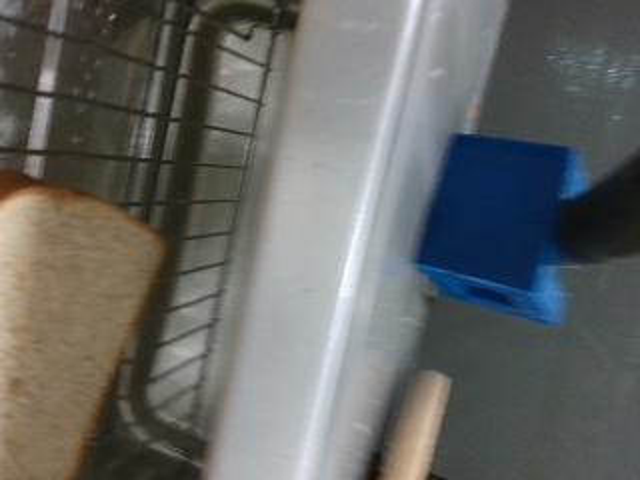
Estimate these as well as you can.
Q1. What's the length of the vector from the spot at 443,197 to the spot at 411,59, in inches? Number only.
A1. 3.2

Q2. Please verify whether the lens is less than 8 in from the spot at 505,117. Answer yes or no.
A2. no

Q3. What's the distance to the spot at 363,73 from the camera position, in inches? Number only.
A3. 5.1

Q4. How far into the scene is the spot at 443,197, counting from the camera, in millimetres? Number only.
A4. 208

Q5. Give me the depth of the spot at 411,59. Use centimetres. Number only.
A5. 13.3

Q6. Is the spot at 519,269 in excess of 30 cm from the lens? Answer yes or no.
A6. no

